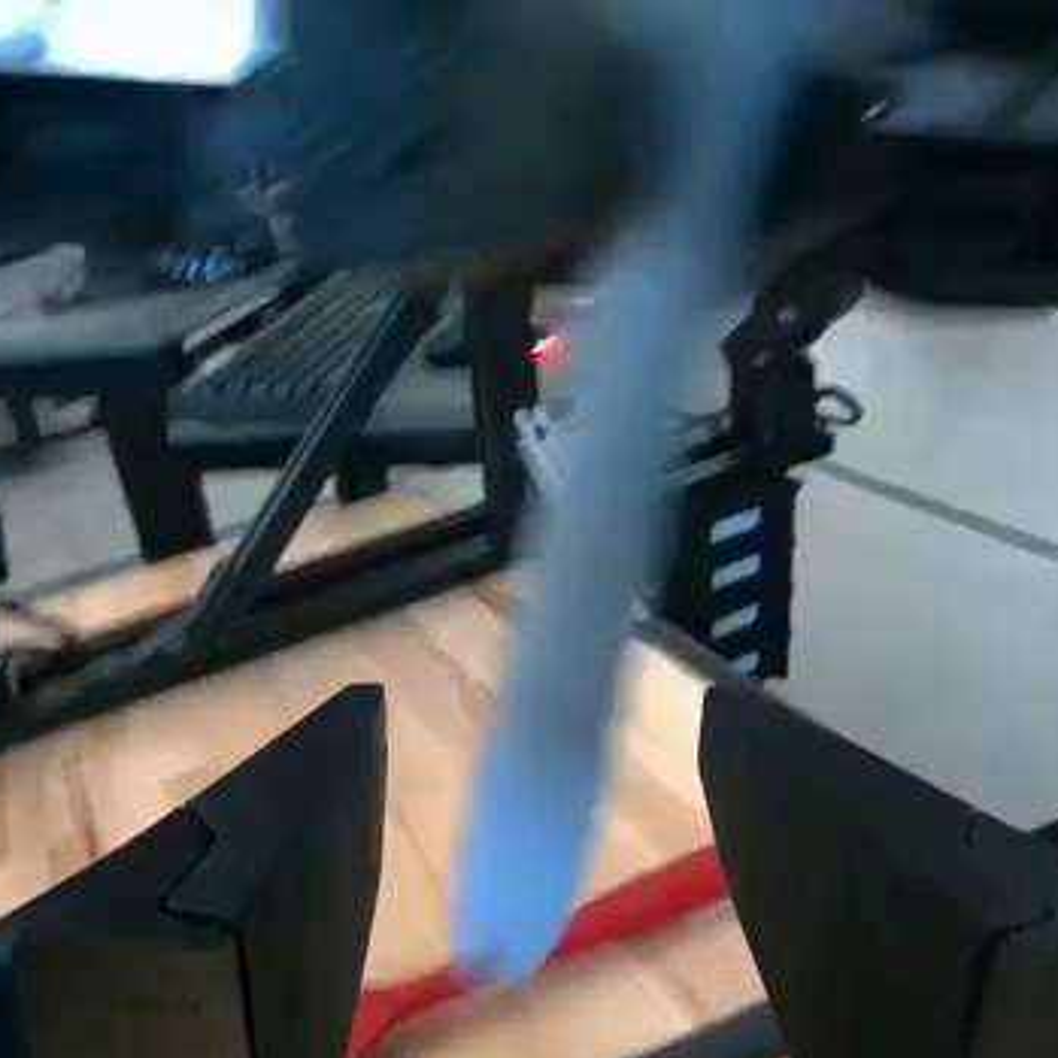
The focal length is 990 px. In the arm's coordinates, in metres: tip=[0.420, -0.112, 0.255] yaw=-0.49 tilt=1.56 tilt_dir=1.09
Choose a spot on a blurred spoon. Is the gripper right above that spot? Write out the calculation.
Blurred spoon: at (586, 577)
Going straight down, the gripper lands at: (548, 726)
Offset right in the image ≈ 0.006 m
Offset up in the image ≈ -0.001 m
Image right, in the arm's axes = (cos(yaw), sin(yaw)) = (cos(-0.49), sin(-0.49)) = (0.882, -0.471)
Image up, in the arm's axes = (-sin(yaw), cos(yaw)) = (0.471, 0.882)
Move = offset right × image right + offset up × image up = 0.006 × (0.882, -0.471) + (-0.001) × (0.471, 0.882) = (0.005, -0.004) m
New position = tip + move = (0.420, -0.112) + (0.005, -0.004) = (0.425, -0.116) m
Length of the move = √(0.005² + (-0.004)²) = 0.006 m
Lined up (within 0.02 m)? 0.006 < 0.02, so yes
